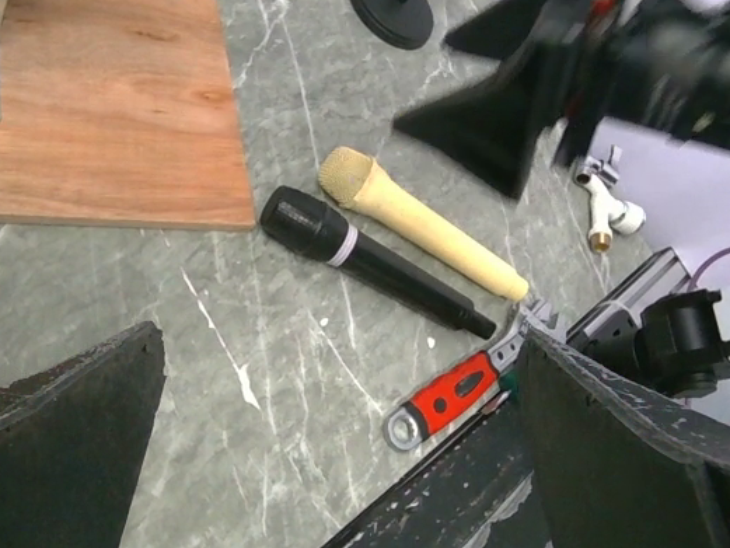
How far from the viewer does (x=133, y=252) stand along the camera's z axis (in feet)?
1.369

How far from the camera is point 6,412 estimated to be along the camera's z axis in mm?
89

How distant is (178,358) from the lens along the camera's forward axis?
40.8 cm

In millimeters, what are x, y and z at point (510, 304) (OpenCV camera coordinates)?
(146, 31, 606)

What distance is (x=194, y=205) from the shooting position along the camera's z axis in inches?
17.42

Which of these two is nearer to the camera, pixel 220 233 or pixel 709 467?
pixel 709 467

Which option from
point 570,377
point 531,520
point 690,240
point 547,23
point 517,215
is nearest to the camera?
point 570,377

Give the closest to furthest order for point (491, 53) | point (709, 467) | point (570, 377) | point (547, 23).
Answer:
point (709, 467), point (570, 377), point (547, 23), point (491, 53)

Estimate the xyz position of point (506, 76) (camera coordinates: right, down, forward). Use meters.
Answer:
(0.059, -0.083, 0.252)

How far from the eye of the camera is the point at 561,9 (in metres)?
0.228

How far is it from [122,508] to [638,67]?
0.250m

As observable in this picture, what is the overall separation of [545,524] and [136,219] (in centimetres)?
41.4

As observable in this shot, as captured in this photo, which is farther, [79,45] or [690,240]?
[690,240]

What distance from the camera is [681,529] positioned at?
7.3 centimetres

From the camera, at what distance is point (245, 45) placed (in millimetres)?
543

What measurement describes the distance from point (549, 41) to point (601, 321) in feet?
1.674

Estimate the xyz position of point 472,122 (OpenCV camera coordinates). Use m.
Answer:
(0.051, -0.072, 0.288)

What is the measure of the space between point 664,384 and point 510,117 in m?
0.388

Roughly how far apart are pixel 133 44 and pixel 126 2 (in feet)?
0.134

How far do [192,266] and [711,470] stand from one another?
404 mm

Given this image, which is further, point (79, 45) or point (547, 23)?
point (79, 45)

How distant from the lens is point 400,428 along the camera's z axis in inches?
18.92

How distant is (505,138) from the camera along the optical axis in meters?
0.285
